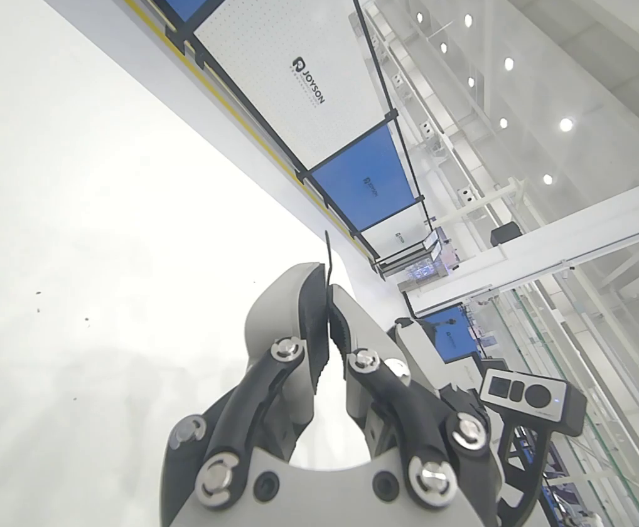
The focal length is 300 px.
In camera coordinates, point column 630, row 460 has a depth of 141.9 in.
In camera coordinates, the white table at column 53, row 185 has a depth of 8.3 in.
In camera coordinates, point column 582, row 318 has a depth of 167.1 in.
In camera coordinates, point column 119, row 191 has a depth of 10.1 in.
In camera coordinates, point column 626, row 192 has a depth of 133.2 in.
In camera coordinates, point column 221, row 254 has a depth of 13.5 in.
